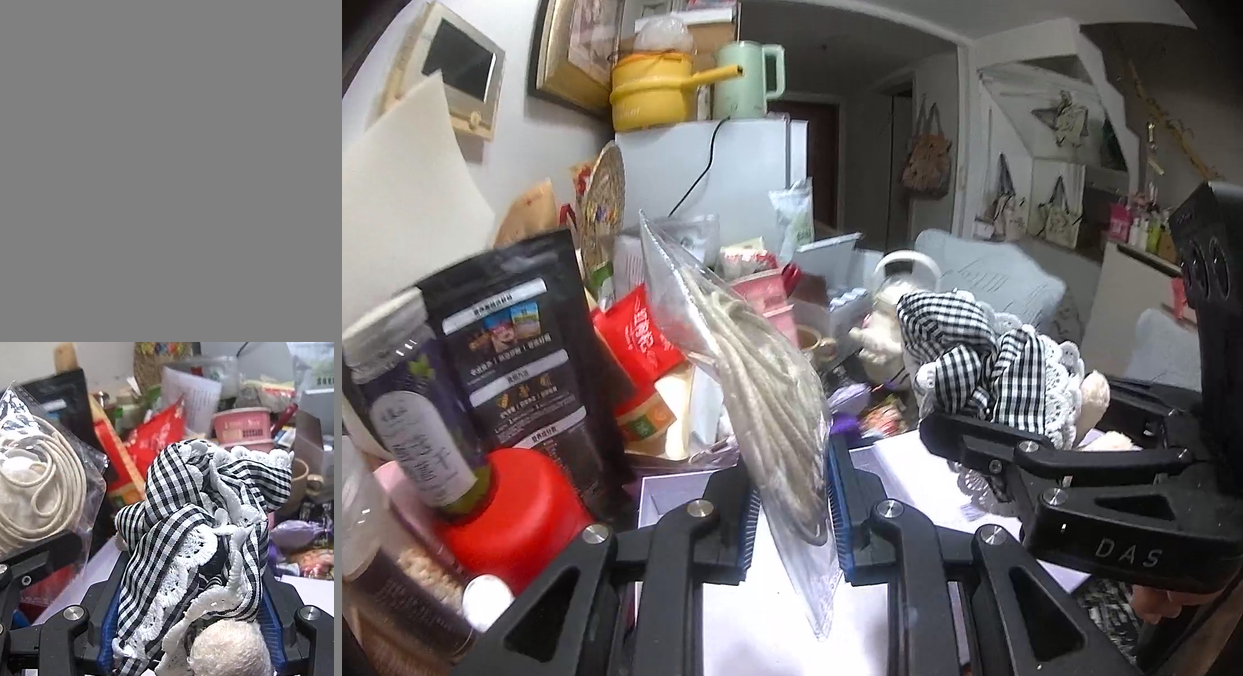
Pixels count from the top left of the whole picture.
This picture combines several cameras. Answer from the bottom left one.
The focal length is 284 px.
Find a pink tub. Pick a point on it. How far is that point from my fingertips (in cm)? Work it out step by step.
Where the fingertips would meet: at (194, 561), depth: about 12.9 cm
Pink tub: at (244, 427), depth: about 36.1 cm
Ahead = object depth - fingertip depth = 36.1 - 12.9 = 23.2 cm
Right of the fingertips: about 6.7 cm
Down from the fingertips: about -10.9 cm
Straight-line distance = sqrt(ahead^2 + right^2 + down^2) = sqrt(23.2^2 + 6.7^2 + (-10.9)^2) = 26.5 cm
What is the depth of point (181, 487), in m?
0.10
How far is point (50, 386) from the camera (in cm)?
29.7
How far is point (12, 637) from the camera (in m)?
0.07
